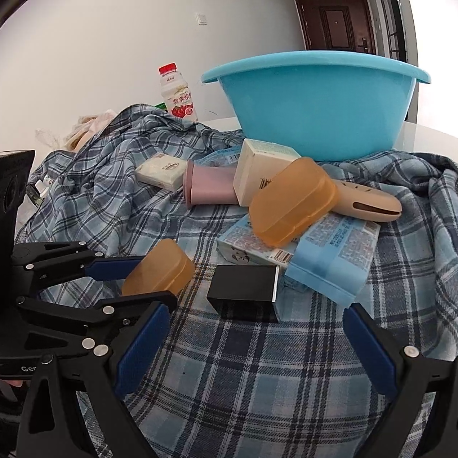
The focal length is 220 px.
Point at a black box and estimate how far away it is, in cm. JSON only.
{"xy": [245, 288], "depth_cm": 12.6}
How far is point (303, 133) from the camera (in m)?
0.20
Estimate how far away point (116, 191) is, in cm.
28.3
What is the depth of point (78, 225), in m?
0.26
